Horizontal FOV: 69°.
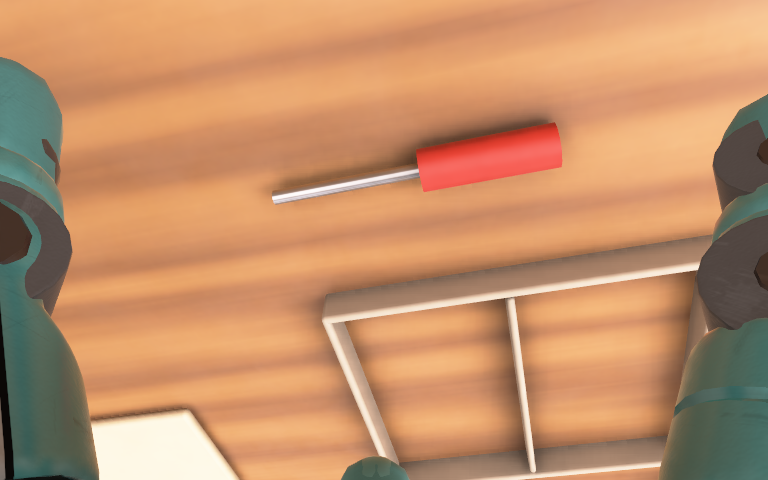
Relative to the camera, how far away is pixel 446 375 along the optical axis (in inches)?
13.86

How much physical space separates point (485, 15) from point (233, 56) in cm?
10.4

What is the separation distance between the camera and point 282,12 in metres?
0.220

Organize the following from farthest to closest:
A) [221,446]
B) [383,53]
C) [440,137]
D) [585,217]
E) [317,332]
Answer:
[221,446]
[317,332]
[585,217]
[440,137]
[383,53]

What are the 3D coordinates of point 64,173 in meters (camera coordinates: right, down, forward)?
(-0.154, -0.032, 0.269)

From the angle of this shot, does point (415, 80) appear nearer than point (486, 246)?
Yes

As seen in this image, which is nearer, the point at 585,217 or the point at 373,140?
the point at 373,140

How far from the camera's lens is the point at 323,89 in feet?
0.784

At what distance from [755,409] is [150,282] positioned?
0.304 m

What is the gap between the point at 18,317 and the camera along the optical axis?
6.4cm

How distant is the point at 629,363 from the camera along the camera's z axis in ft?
1.116

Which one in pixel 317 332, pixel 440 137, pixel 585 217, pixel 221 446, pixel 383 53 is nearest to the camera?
pixel 383 53

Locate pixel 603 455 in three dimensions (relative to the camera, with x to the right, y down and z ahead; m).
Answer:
(0.151, 0.148, 0.383)

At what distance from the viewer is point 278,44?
22.8 cm

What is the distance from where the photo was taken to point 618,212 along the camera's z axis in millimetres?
273

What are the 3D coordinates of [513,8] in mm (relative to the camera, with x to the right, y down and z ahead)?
(50, -90, 217)

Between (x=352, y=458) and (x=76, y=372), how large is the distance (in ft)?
1.228

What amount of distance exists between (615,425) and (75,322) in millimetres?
353

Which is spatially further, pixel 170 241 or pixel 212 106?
pixel 170 241

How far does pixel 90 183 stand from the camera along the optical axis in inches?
10.70

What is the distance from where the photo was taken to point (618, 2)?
214 millimetres

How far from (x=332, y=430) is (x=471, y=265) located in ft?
0.572

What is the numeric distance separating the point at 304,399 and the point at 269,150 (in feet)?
0.610
